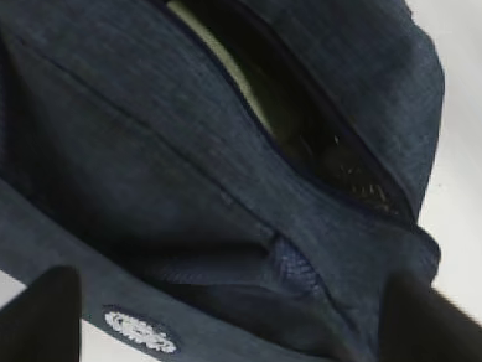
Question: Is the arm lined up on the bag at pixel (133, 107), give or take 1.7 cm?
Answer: no

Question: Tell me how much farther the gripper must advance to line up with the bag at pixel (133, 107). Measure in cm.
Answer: 6.3 cm more.

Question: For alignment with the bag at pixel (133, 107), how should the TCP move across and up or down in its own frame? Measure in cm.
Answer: It's 2.8 cm left and 2.2 cm up in the gripper's frame.

